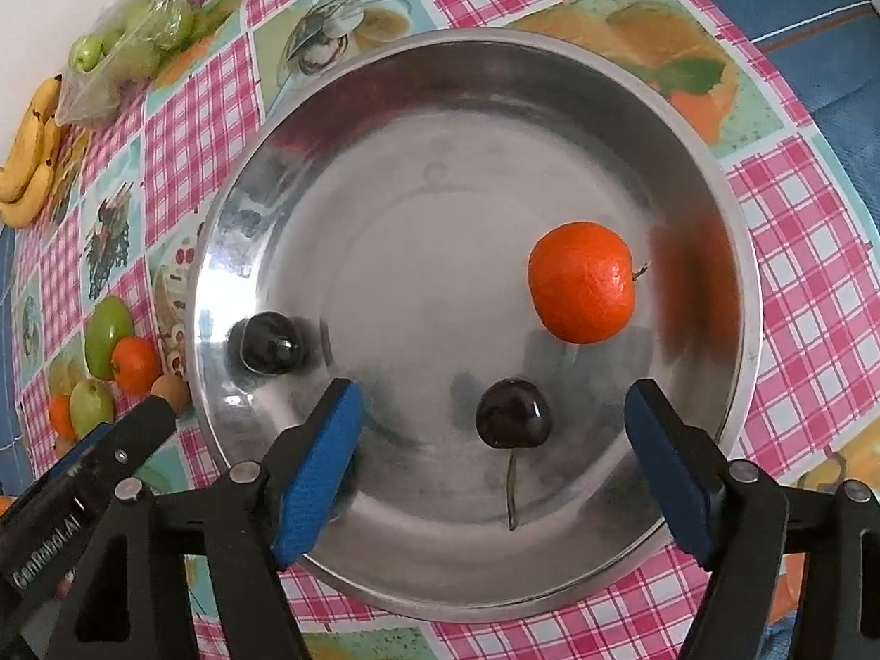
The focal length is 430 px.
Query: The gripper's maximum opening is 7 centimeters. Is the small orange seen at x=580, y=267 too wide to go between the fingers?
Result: No.
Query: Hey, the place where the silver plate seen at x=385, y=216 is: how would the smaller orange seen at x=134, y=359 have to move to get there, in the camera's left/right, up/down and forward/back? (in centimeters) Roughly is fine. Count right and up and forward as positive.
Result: [16, 8, 0]
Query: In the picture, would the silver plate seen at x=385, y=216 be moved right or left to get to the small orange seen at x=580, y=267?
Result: right
